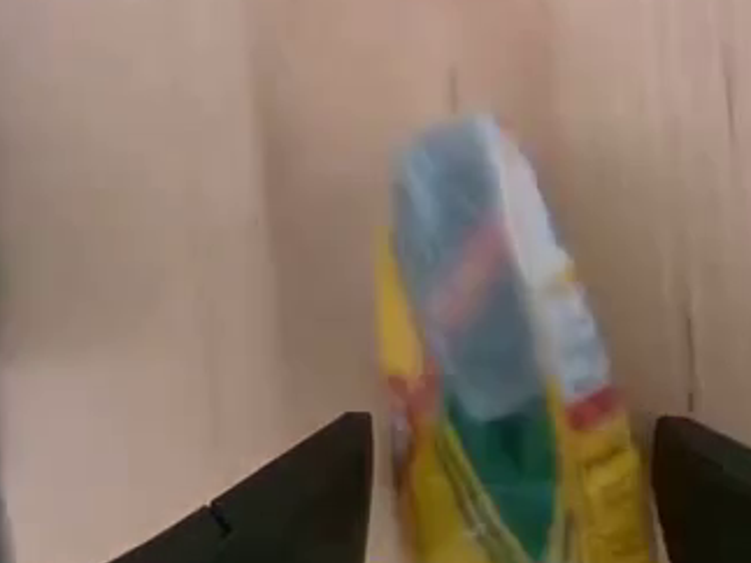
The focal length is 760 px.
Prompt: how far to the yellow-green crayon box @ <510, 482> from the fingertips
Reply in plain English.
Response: From the end effector fingertips to the yellow-green crayon box @ <510, 482> it is 1.6 cm.

